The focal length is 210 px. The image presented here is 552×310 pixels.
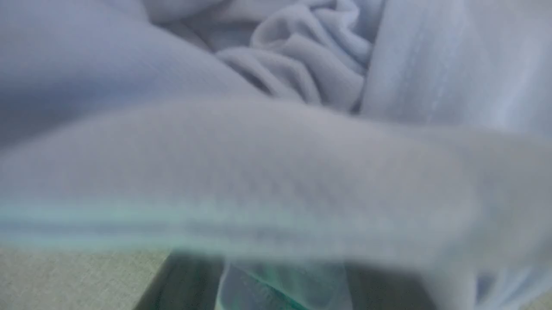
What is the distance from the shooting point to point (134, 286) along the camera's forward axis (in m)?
0.10

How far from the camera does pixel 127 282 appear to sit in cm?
10.1

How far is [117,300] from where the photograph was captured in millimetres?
103

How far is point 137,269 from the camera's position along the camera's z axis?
3.87 inches
